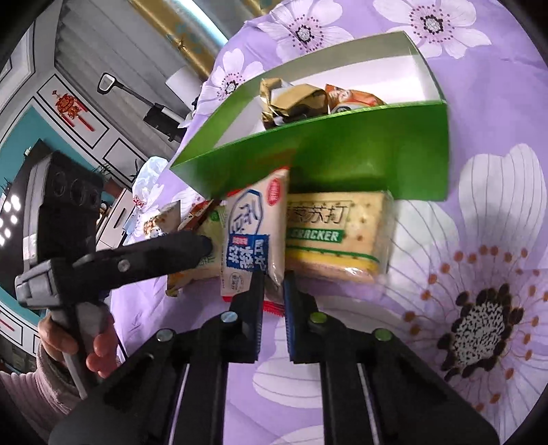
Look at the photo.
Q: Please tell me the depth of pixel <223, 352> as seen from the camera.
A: Somewhere near 6.3 centimetres.
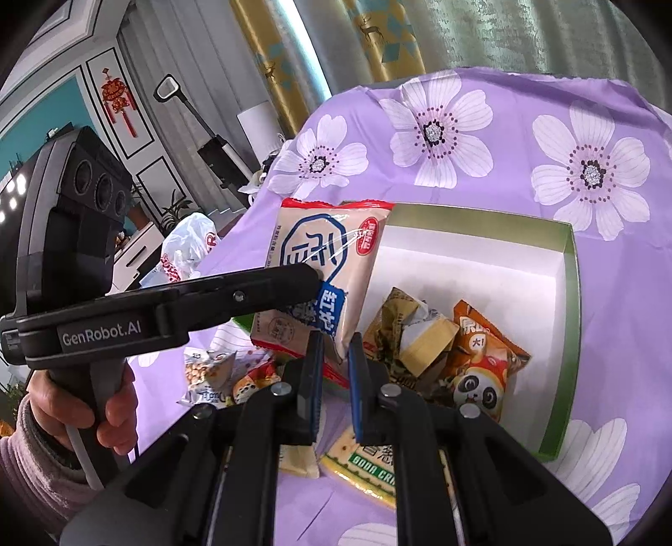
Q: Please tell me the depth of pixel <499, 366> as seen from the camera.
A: Somewhere near 13.0 centimetres.
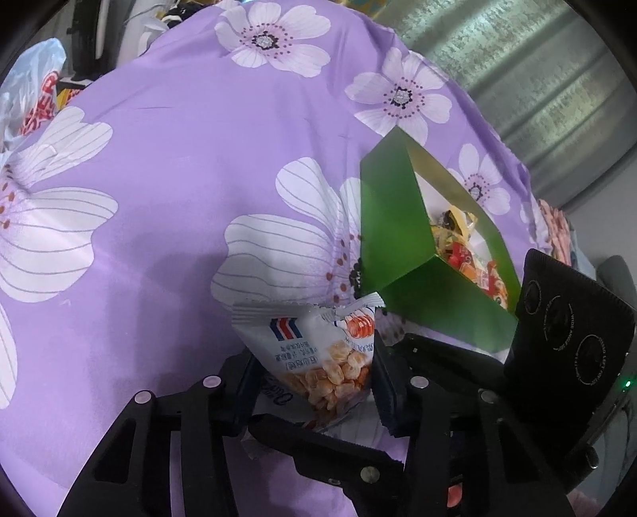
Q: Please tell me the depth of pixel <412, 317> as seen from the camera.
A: Somewhere near 18.0 centimetres.
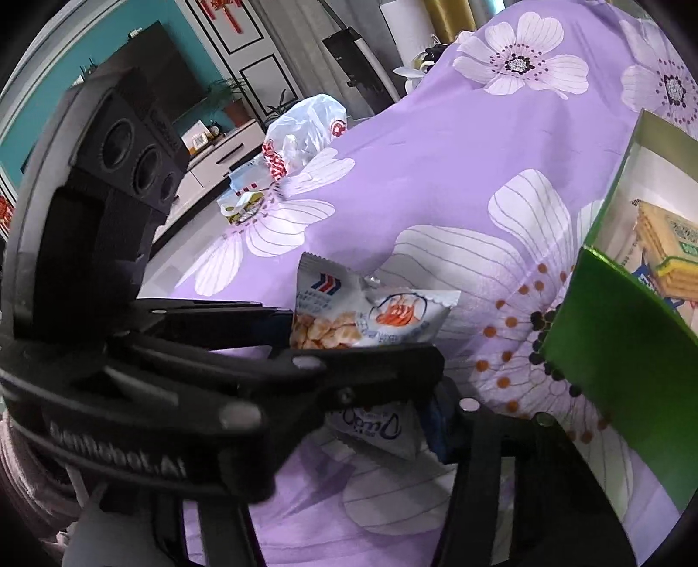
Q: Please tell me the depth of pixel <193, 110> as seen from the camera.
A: Somewhere near 133.9 centimetres.
